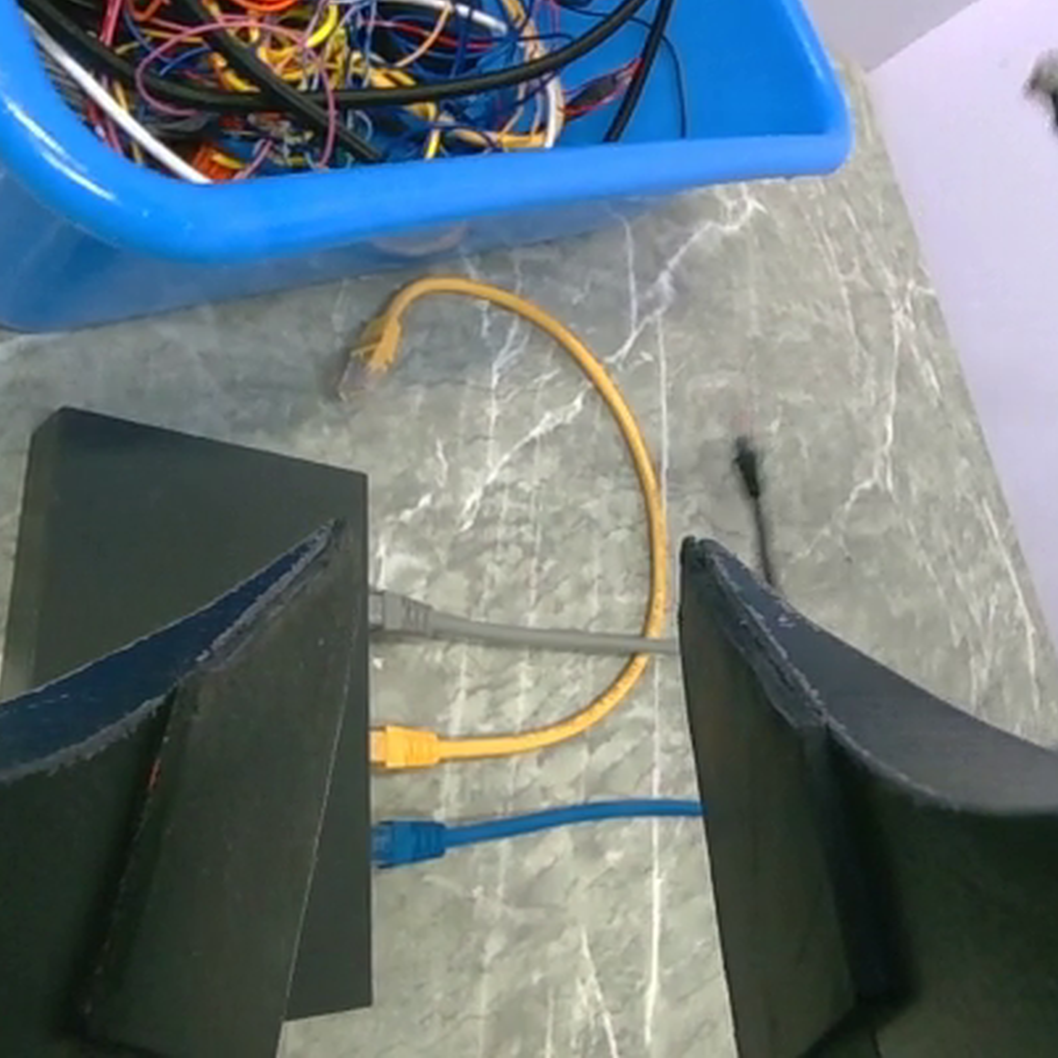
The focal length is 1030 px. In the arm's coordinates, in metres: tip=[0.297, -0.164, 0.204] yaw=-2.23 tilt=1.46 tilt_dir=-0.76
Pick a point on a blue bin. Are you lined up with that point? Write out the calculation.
Blue bin: at (43, 240)
Where the gripper would land if it went straight down: (41, 766)
Error right in the picture ≈ -0.053 m
Error up in the picture ≈ 0.101 m
Picture right, in the arm's axes = (cos(yaw), sin(yaw)) = (cos(-2.23), sin(-2.23)) = (-0.612, -0.790)
Picture up, in the arm's axes = (-sin(yaw), cos(yaw)) = (0.790, -0.612)
Move = error right * picture right + error up * picture up = -0.053 * (-0.612, -0.790) + 0.101 * (0.790, -0.612) = (0.112, -0.020) m
Target = tip + move = (0.297, -0.164) + (0.112, -0.020) = (0.409, -0.184) m
Distance to move = sqrt(0.112^2 + (-0.020)^2) = 0.114 m
Lined up (within 0.02 m)? 0.114 >= 0.02, so no
